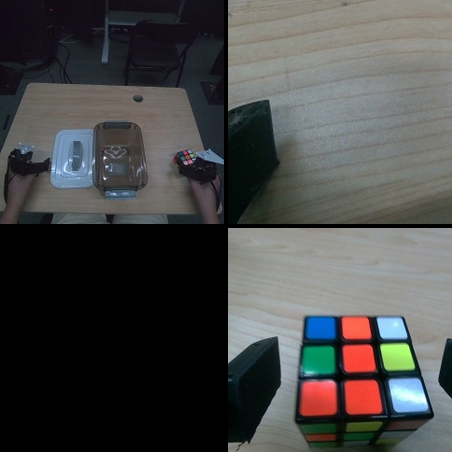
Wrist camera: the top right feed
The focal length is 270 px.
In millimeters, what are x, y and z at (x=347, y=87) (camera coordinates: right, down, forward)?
(4, -10, 109)

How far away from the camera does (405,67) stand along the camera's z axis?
10.9cm

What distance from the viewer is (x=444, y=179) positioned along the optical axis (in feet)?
0.29

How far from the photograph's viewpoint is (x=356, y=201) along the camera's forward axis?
3.62 inches

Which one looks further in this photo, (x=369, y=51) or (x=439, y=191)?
(x=369, y=51)

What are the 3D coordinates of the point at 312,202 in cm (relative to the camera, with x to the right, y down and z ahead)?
(-0.9, 3.1, 9.4)

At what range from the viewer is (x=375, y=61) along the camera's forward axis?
11.2cm

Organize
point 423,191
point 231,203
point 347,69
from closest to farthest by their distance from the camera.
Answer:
point 231,203 → point 423,191 → point 347,69

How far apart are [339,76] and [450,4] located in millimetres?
65

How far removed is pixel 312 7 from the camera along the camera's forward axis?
12.7 cm

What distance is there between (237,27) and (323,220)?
0.307ft

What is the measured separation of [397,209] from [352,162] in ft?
0.07

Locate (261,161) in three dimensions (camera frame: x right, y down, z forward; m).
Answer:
(-0.022, 0.014, 0.080)

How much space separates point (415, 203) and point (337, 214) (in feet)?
0.09

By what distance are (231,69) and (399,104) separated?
0.07 metres

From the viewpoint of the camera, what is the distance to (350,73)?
11.1 centimetres

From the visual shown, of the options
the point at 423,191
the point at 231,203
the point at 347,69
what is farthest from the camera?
the point at 347,69

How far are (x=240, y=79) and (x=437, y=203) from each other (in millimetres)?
92

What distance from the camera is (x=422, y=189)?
0.09 metres

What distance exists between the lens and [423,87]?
0.342 ft

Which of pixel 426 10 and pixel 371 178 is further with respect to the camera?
pixel 426 10

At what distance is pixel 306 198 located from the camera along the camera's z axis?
9.5 cm

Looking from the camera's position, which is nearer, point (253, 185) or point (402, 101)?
point (253, 185)
